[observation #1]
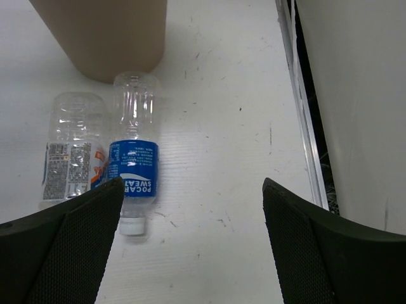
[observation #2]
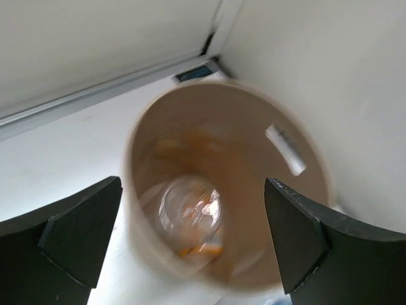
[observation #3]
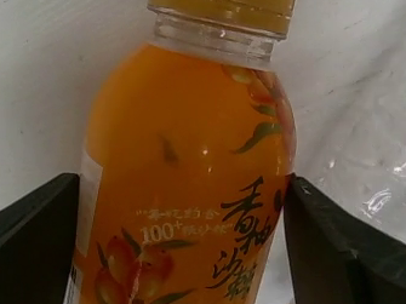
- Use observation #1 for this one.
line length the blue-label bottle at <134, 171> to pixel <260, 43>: 333 mm
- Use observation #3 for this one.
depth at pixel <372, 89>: 184 mm
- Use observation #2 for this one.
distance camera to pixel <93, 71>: 483 mm
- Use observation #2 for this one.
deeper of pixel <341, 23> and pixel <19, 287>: pixel <341, 23>
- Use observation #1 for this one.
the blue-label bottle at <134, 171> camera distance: 296 mm
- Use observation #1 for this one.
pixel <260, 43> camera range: 455 mm
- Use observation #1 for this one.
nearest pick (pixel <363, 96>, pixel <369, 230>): pixel <369, 230>
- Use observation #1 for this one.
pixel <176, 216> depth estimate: 345 mm
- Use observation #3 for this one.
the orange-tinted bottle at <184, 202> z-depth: 114 mm
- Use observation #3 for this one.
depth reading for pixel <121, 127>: 117 mm
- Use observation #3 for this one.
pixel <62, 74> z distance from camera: 161 mm
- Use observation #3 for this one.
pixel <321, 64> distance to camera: 175 mm
